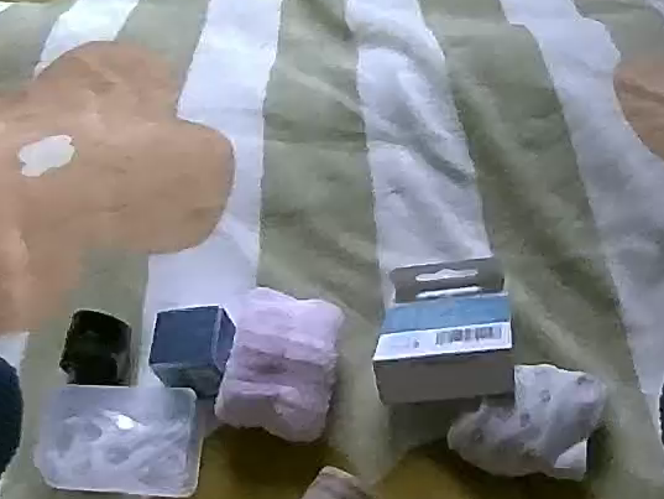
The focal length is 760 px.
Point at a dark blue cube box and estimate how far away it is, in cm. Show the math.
Pixel: (192, 346)
Opposite edges: (175, 385), (203, 306)
Size in pixels = √((203 − 175)² + (385 − 306)²) = 84 px
Actual size ≈ 4.5 cm
Distance from the camera = focal length × actual size / size in pixels = 760 × 4.5 / 84 = 40.7 cm
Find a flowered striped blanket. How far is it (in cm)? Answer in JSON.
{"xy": [461, 104], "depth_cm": 53.4}
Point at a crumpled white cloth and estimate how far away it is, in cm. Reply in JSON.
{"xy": [529, 422], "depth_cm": 34.1}
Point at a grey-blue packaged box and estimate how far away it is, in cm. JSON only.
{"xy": [445, 336], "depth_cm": 37.3}
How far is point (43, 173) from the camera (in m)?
0.520
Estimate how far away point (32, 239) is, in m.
0.476
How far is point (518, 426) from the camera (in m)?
0.339
